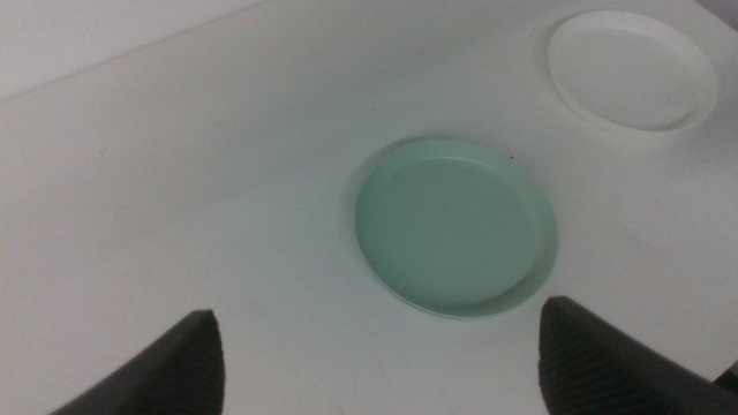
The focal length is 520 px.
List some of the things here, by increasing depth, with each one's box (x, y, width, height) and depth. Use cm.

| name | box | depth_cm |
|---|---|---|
| green plate | [355, 139, 202, 179] | 49.1 |
| white plate | [549, 12, 168, 122] | 59.6 |

